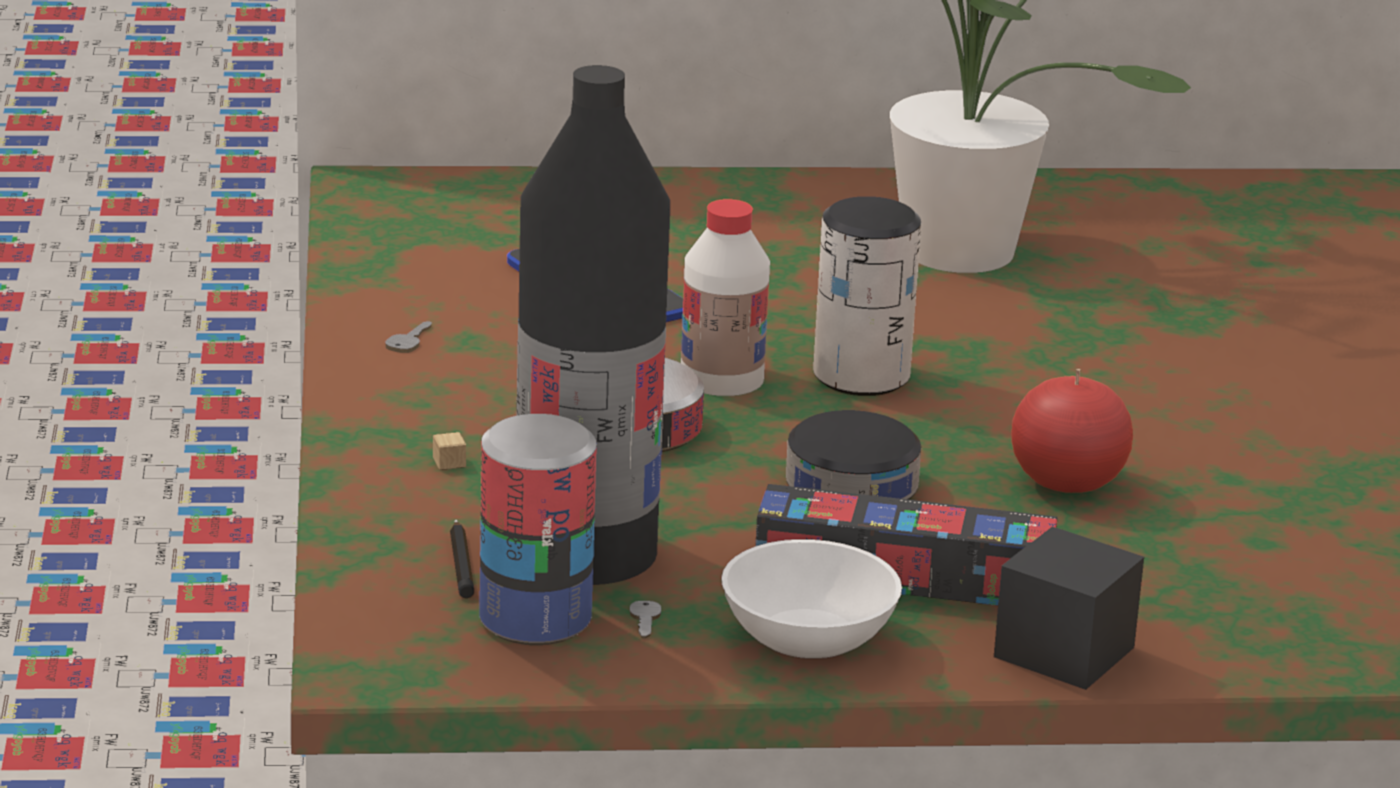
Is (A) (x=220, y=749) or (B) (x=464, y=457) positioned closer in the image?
(B) (x=464, y=457)

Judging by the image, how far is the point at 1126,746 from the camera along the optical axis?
293.5cm

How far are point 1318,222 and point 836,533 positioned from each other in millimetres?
718

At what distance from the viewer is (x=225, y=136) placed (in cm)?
491.4

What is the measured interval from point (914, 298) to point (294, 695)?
57.4cm

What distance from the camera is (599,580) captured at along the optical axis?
6.740ft

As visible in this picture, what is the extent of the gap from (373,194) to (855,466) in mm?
602

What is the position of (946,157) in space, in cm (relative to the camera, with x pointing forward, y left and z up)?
(244.5, -17.7, 17.0)

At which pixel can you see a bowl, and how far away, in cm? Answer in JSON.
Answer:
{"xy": [810, 596], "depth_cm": 203.4}

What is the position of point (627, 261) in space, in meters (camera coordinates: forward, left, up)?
(1.967, 0.042, 0.076)

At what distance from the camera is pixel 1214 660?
6.571 feet

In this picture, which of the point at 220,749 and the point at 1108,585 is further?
the point at 220,749

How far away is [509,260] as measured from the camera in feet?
8.113

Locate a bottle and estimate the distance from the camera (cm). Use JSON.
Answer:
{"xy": [726, 303], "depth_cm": 226.7}

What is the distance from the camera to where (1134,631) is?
2.005m

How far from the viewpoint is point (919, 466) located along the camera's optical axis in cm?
216.9

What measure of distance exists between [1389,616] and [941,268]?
1.806ft

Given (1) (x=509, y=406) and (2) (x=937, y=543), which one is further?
(1) (x=509, y=406)

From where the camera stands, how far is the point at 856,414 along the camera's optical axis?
2.199 m
